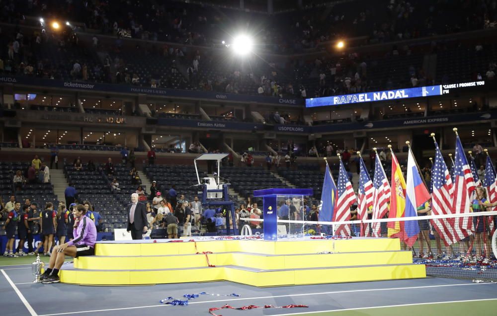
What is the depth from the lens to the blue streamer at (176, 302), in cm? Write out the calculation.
Edge pixels: (164, 303), (188, 303)
Actual span parallel to the image plane ≈ 38.6 cm
Span in the image = 188 - 164 = 24 px
Focal length ≈ 520 px
Distance = focal length × actual span / span in the image = 520 × 38.6 / 24 = 836.3 cm
